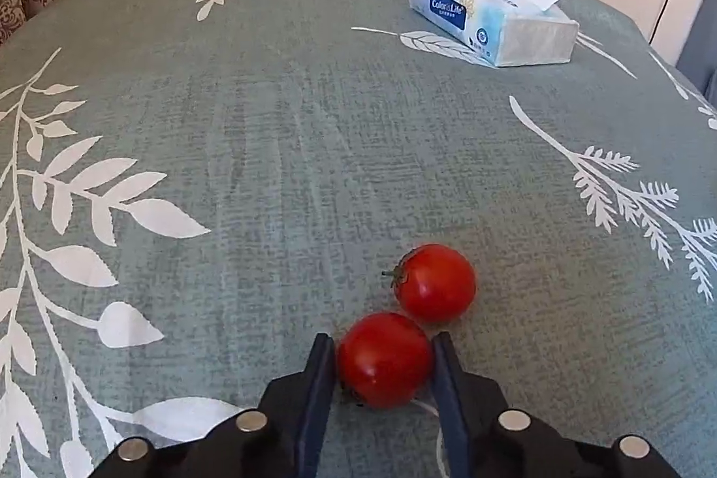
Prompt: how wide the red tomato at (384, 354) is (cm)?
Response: 2.6 cm.

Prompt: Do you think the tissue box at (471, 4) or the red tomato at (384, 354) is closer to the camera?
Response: The red tomato.

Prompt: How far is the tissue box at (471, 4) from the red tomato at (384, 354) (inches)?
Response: 10.0 in.

